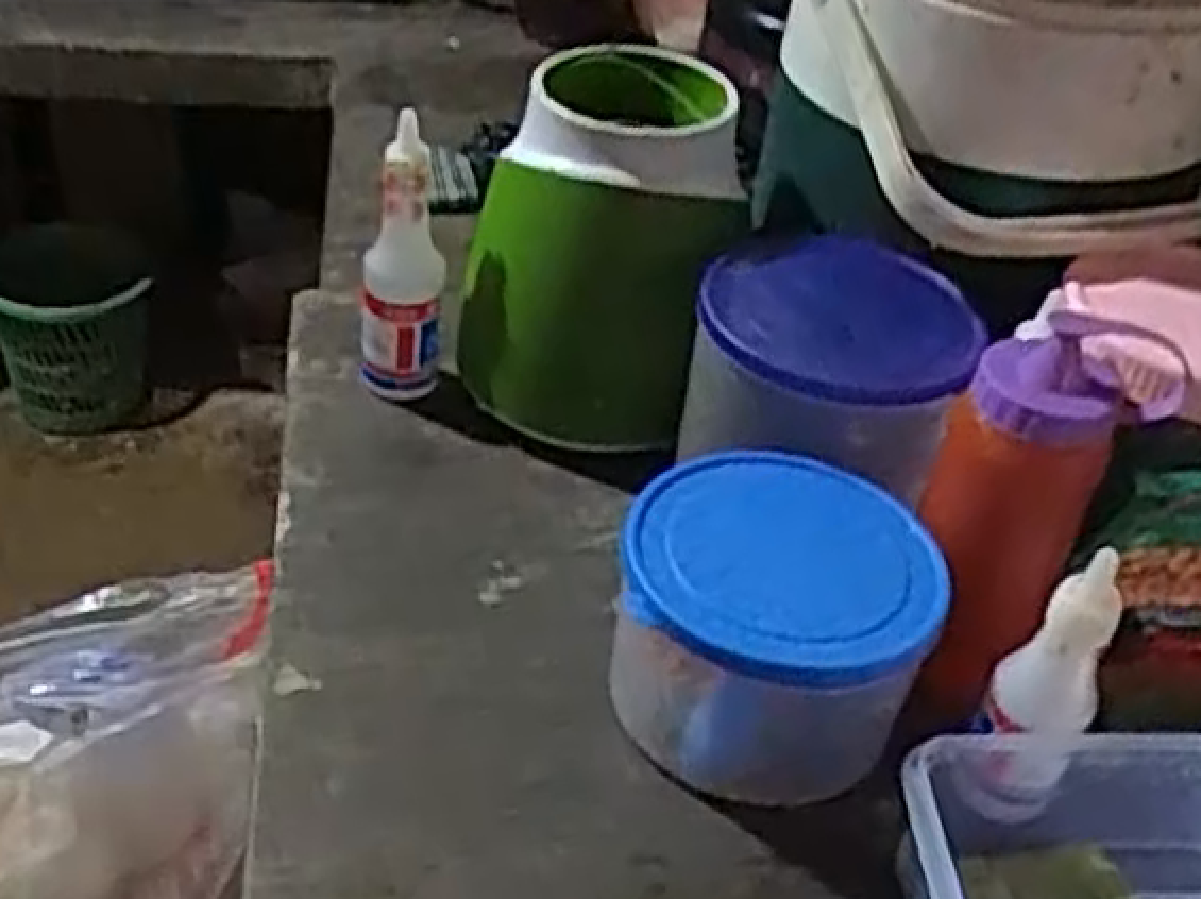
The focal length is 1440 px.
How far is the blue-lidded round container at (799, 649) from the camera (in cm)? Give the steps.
Endpoints: (779, 452), (779, 805)
Real span ~ 16.0 cm
Apparent span = 805 - 452 = 353 px
Depth = focal length * real span / apparent span = 1440 * 16.0 / 353 = 65.3 cm
